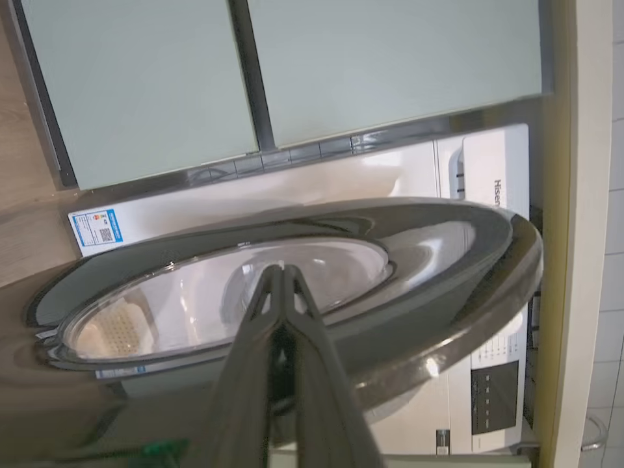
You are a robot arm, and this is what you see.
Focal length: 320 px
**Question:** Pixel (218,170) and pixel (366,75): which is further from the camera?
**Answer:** pixel (218,170)

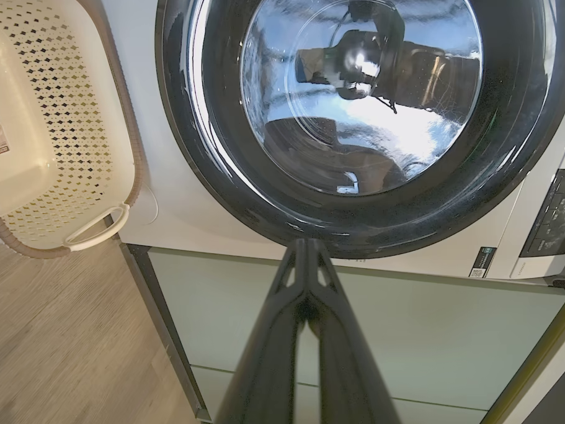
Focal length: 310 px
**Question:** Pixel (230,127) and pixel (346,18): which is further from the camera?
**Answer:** pixel (230,127)

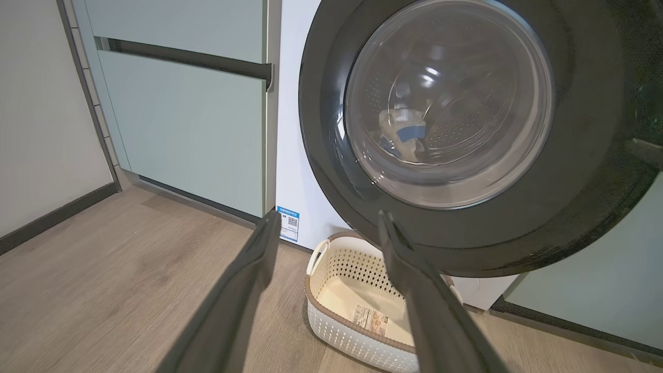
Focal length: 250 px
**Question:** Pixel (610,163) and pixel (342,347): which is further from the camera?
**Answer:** pixel (342,347)

